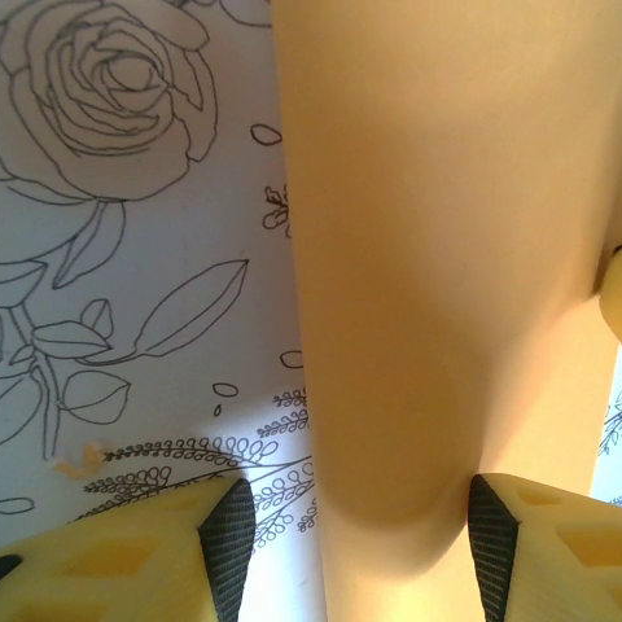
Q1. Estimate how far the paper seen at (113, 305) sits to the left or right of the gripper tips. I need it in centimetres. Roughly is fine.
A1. left by 3 cm

